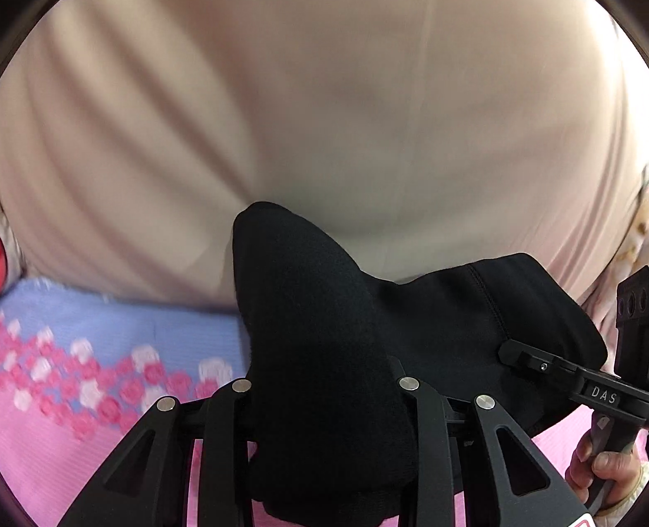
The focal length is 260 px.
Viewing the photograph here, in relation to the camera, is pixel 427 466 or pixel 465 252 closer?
pixel 427 466

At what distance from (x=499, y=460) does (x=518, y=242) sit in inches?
10.82

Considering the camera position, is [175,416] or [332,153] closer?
[175,416]

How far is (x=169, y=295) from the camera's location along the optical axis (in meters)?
0.270

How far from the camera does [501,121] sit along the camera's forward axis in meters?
0.145

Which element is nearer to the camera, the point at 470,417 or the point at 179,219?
the point at 470,417

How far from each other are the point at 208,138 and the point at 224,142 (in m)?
0.011

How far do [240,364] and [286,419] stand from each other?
0.212 metres

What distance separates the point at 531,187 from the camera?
188 mm

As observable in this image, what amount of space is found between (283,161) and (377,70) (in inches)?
3.31

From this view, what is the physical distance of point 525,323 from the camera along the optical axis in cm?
15.0

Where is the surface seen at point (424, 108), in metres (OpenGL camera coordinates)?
(0.066, 0.104, -0.139)

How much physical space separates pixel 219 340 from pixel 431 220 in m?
0.254

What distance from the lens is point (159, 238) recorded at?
0.630 feet

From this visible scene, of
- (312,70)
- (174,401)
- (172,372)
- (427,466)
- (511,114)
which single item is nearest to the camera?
(427,466)

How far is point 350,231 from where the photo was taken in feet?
0.620

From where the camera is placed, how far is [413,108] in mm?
139

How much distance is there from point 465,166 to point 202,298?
11.97 inches

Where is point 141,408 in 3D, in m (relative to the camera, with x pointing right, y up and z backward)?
(-0.176, -0.137, -0.169)

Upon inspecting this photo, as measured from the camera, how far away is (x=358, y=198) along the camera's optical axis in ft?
0.561

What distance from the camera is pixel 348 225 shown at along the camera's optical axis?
185 mm

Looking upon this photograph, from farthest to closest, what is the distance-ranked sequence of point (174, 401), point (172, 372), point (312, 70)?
point (172, 372) > point (312, 70) > point (174, 401)

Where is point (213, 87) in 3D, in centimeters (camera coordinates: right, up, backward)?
(-6.5, 10.4, -11.3)
